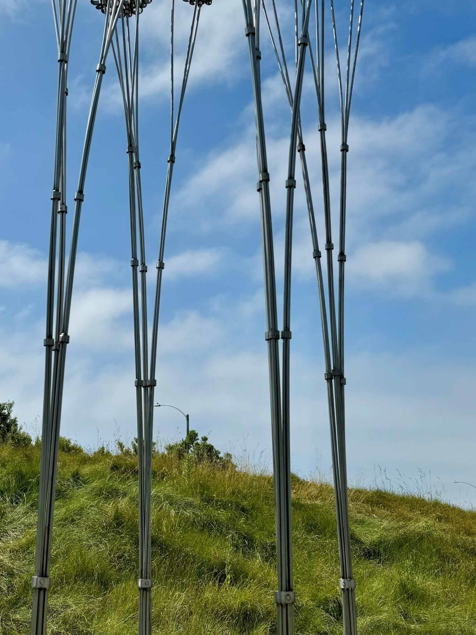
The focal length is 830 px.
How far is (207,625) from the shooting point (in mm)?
5326

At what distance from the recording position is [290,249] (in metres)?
2.71

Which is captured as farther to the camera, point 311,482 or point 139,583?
point 311,482

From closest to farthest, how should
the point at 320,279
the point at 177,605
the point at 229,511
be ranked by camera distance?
the point at 320,279 → the point at 177,605 → the point at 229,511

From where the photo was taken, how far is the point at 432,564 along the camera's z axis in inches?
270

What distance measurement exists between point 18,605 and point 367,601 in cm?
240

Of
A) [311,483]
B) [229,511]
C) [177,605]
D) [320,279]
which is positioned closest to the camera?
[320,279]

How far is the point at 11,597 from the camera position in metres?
5.55

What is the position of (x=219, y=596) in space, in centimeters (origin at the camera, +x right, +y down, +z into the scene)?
(-13, 185, 567)

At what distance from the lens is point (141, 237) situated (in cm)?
347

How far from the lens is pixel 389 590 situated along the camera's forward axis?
20.2 feet

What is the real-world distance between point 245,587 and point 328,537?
53.7 inches

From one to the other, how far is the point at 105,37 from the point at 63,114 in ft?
1.50

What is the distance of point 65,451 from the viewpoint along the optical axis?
339 inches

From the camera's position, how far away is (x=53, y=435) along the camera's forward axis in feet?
9.15

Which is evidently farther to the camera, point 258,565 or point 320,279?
point 258,565

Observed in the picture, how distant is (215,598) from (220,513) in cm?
136

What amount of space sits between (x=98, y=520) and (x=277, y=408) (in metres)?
4.24

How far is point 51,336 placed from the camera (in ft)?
9.47

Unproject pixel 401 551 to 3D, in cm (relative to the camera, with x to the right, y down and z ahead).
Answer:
(133, 190, 706)

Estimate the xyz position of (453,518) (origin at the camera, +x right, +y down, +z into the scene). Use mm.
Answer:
(2101, 1961, 8477)

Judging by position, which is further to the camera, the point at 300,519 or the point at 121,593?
the point at 300,519

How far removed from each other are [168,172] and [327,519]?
4427mm
